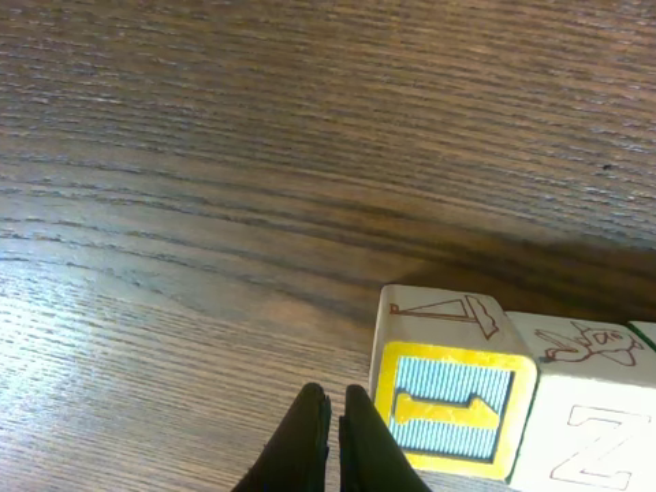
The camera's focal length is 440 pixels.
Estimate how far the yellow-faced block at pixel column 451, row 403 lies from the spot at column 36, row 343 in the physical scene. Round it. Tell me briefly. Answer: Best guess: 12 cm.
Check whether the spot at column 175, row 107 lies at a greater depth than the yellow-faced block at pixel column 451, row 403. Answer: Yes.
Which object, the spot at column 146, row 260 or the blocks at pixel column 588, row 412, has more distance to the camera? Tell me briefly. Answer: Looks like the spot at column 146, row 260.
From the camera's point of view, is the spot at column 347, row 93 or the spot at column 36, row 343 farther away? Tell me briefly. Answer: Probably the spot at column 36, row 343.
Not the pixel distance, the real one: how far is the blocks at pixel column 588, row 412 from the spot at column 491, row 297? Round it. Tell me briefly. Answer: Around 3 cm.
